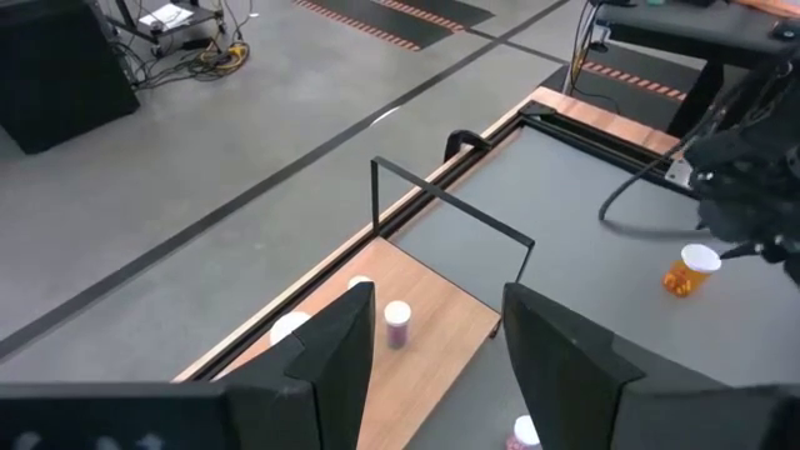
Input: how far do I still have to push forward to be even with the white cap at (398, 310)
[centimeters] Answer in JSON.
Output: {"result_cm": 27.1}
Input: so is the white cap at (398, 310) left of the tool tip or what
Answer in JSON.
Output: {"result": true}
